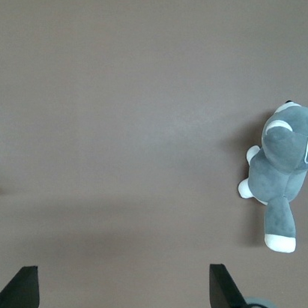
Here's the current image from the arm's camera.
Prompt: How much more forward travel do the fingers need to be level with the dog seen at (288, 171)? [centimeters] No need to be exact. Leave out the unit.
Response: 35

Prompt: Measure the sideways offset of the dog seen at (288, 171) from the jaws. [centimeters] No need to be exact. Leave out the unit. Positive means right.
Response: 27

